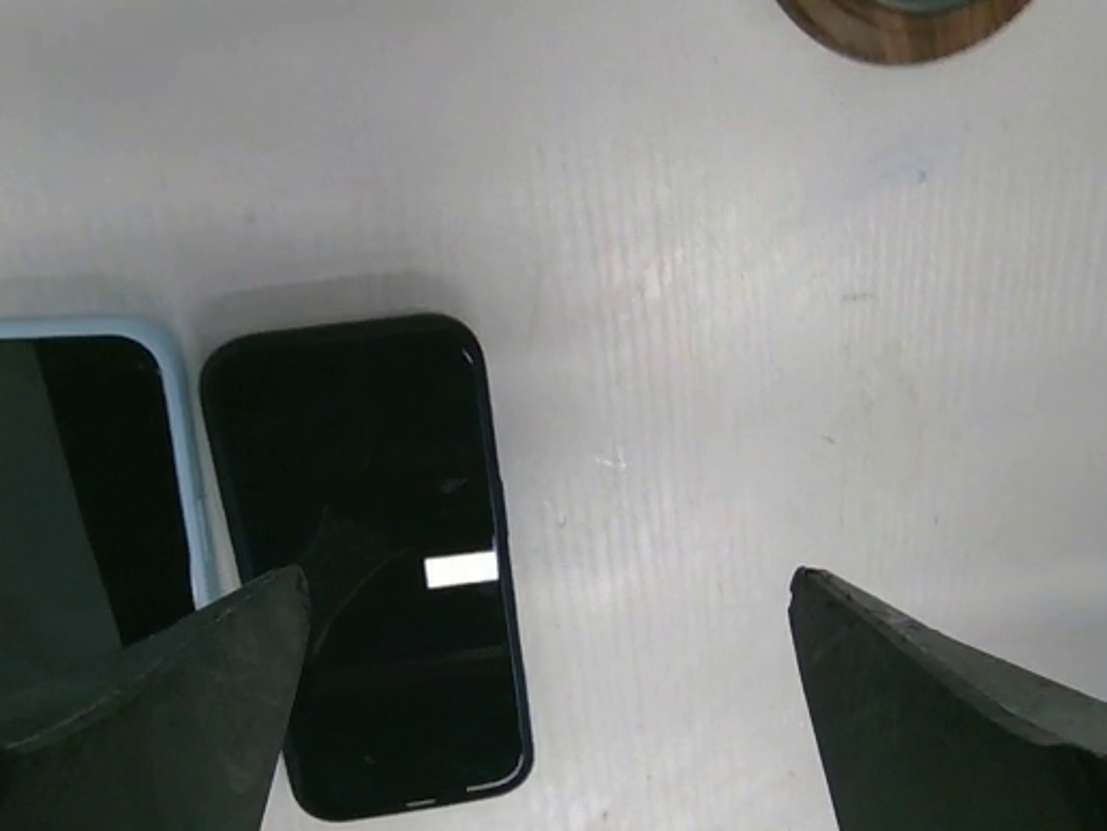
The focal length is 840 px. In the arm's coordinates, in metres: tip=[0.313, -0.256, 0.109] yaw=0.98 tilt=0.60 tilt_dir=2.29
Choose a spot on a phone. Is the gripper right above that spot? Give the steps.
Phone: pixel (360, 422)
Spot straight below the gripper: (495, 455)
Offset right in the image ≈ -0.036 m
Offset up in the image ≈ 0.011 m
Image right, in the arm's axes = (cos(yaw), sin(yaw)) = (cos(0.98), sin(0.98)) = (0.557, 0.830)
Image up, in the arm's axes = (-sin(yaw), cos(yaw)) = (-0.830, 0.557)
Move = offset right · image right + offset up · image up = -0.036 · (0.557, 0.830) + 0.011 · (-0.830, 0.557) = (-0.029, -0.024) m
Target = tip + move = (0.313, -0.256) + (-0.029, -0.024) = (0.284, -0.280) m
Length of the move = √((-0.029)² + (-0.024)²) = 0.038 m
Lined up (within 0.02 m)? 0.038 ≥ 0.02, so no
